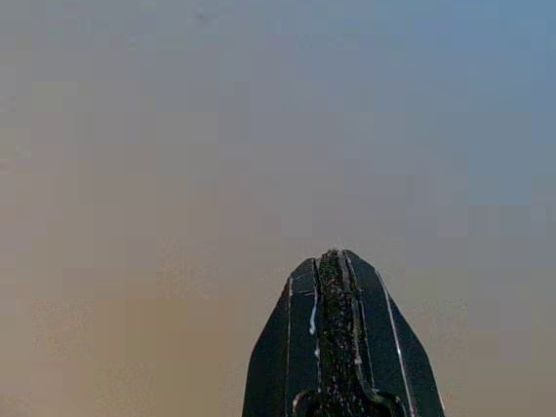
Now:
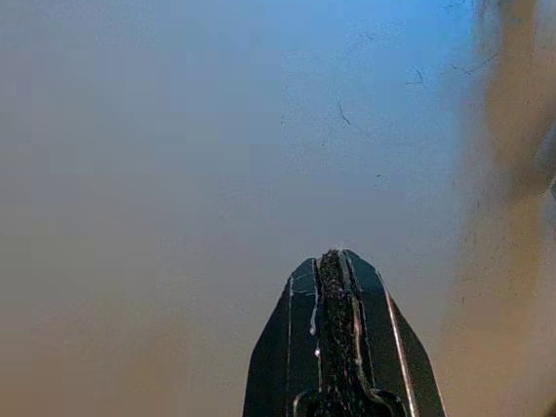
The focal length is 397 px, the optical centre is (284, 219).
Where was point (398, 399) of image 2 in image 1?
on the gripper
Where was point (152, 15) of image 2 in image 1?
out of view
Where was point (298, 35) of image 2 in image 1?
out of view
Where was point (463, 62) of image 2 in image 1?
out of view
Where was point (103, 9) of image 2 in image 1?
out of view
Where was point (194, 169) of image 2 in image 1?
[434, 33]
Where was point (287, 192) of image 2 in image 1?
[551, 60]
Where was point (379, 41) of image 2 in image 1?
out of view
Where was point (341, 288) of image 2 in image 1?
on the gripper
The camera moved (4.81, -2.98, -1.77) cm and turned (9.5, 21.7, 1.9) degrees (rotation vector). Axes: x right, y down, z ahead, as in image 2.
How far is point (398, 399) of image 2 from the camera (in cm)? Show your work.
Same point in image 1: it moves with the camera, so can't triangulate
Estimated depth: about 6.5 cm
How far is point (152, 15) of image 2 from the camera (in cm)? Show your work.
Same point in image 1: out of view, so can't triangulate
Estimated depth: about 20.5 cm
